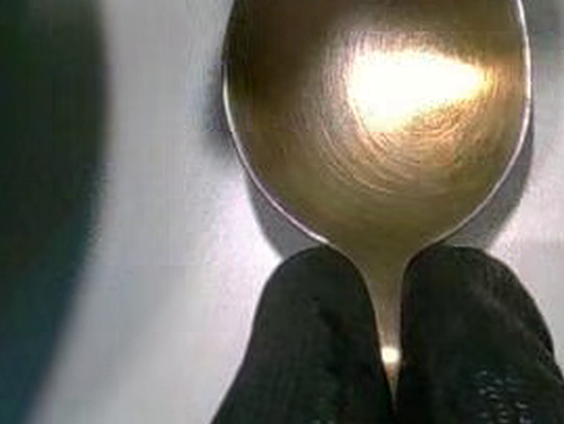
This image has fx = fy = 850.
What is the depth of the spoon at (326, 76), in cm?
11.3
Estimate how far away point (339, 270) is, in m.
0.100
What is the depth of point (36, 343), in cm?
11.2
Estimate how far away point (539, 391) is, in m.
0.070
